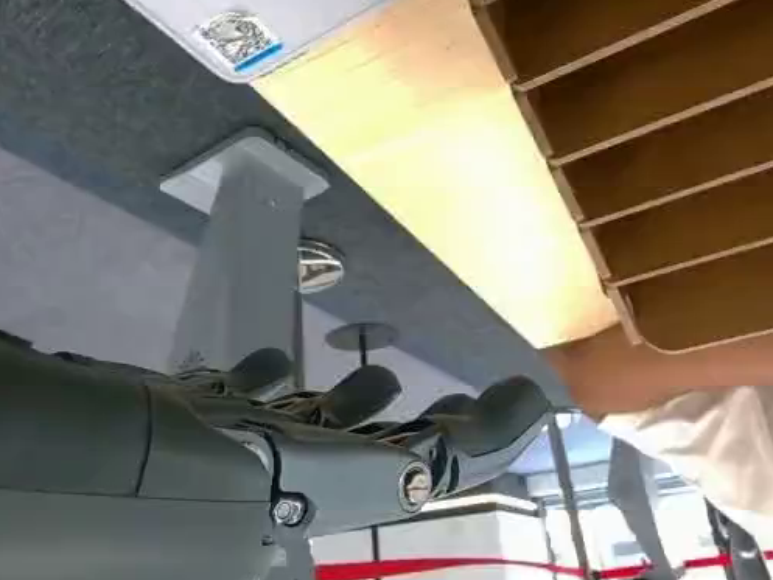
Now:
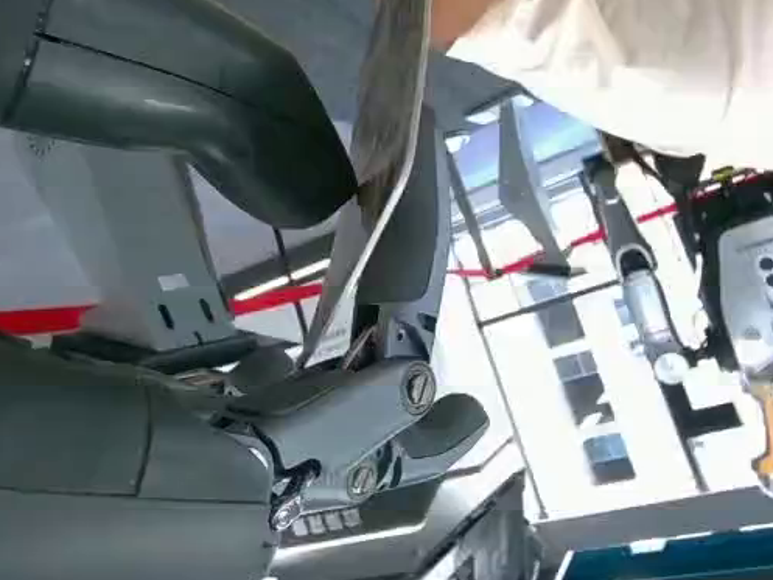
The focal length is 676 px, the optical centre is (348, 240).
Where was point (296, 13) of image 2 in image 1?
[435, 282]
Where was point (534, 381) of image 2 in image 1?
out of view
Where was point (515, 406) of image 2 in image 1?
out of view
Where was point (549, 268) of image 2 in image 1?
out of view
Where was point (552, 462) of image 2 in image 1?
out of view
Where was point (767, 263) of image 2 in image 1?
out of view
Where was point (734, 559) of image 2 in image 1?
out of view
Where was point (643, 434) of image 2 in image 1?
out of view
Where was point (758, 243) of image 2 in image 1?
out of view
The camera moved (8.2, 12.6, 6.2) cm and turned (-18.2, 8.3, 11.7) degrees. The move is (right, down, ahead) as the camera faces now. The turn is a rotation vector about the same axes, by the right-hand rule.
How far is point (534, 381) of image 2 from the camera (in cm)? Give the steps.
Match in image 1: out of view, so can't triangulate
Depth by eye: about 603.3 cm
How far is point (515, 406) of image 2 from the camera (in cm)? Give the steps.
Match in image 1: out of view, so can't triangulate
Depth by eye: about 607.1 cm
